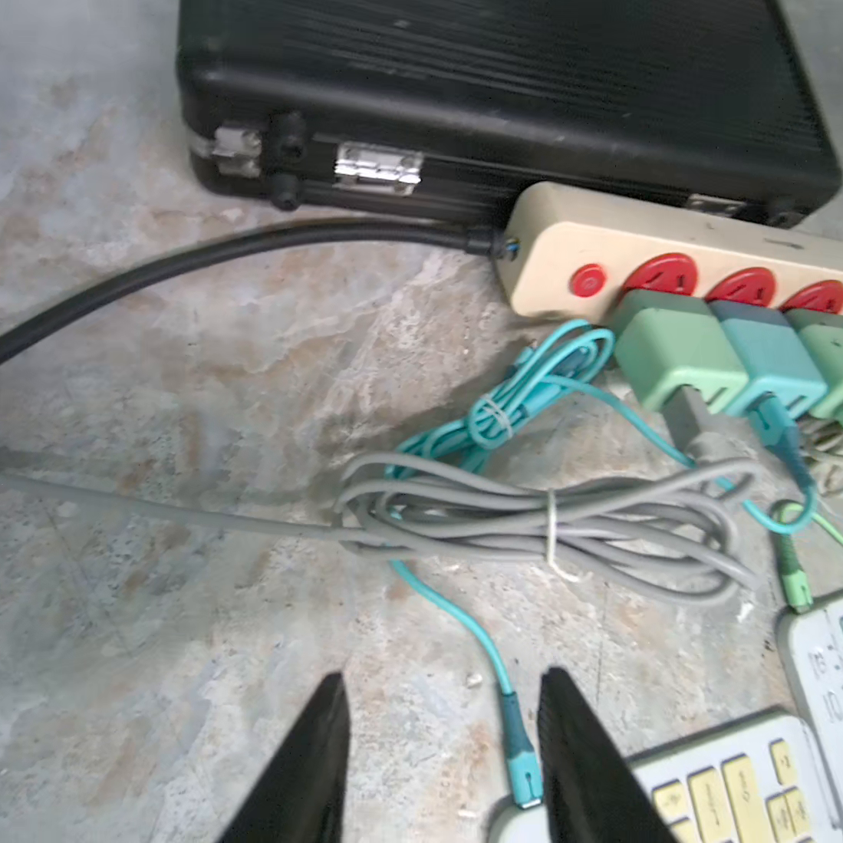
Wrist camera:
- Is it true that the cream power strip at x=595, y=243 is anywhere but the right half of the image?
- No.
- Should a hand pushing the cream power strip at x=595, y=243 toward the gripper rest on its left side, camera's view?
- No.
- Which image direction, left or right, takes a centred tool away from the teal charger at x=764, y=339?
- Left.
